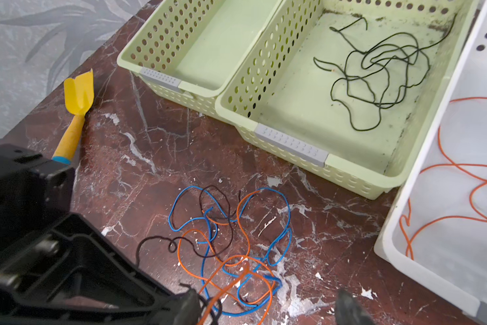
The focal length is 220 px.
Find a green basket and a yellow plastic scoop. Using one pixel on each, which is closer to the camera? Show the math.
Green basket: pixel (279, 108), depth ~ 33.3 cm
Yellow plastic scoop: pixel (79, 86), depth ~ 45.0 cm
Comparison: 33.3 < 45.0
Answer: green basket
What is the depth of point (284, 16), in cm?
30.4
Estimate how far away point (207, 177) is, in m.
0.323
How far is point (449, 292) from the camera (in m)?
0.148
